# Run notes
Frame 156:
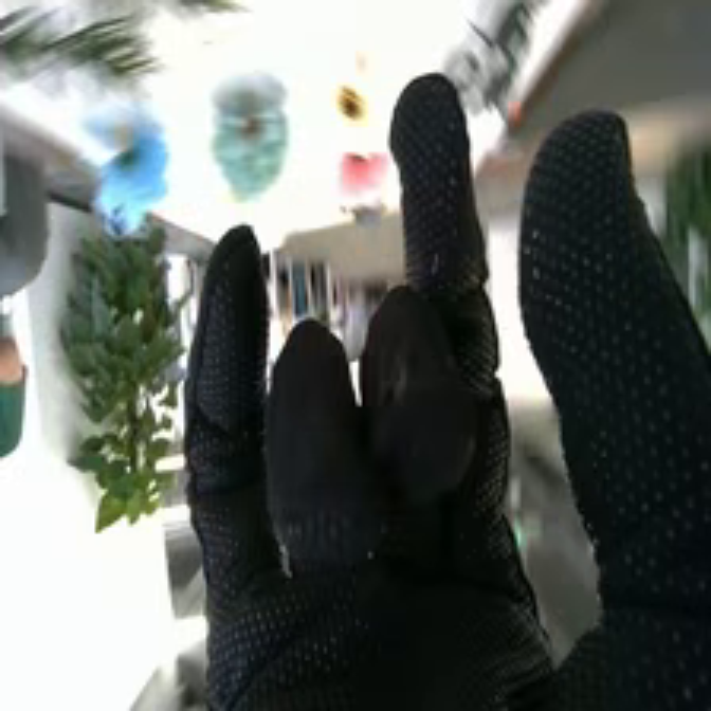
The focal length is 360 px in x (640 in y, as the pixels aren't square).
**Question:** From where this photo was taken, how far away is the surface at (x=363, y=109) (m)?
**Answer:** Somewhere near 0.237 meters.

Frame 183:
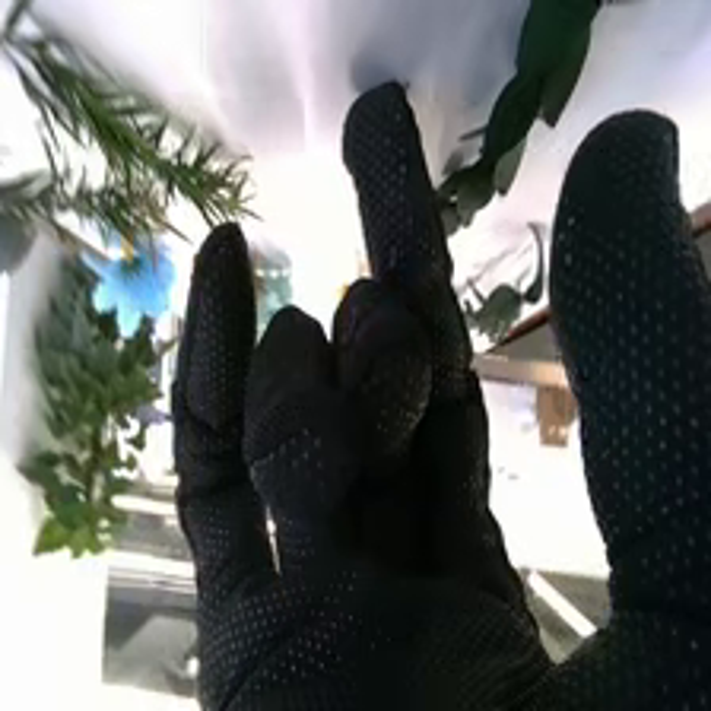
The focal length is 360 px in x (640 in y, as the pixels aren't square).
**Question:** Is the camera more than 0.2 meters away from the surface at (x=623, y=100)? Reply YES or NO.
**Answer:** NO

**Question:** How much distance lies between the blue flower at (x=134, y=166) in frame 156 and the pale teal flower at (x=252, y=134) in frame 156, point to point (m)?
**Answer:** Somewhere around 0.074 meters.

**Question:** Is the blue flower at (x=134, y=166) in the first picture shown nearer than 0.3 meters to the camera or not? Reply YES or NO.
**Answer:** YES

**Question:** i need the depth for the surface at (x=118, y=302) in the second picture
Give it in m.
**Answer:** The surface at (x=118, y=302) in the second picture sits about 0.216 meters away.

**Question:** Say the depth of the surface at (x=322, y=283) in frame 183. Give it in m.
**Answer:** About 0.232 meters from the camera.

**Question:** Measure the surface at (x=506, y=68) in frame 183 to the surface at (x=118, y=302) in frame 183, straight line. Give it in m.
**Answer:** About 0.222 meters apart.

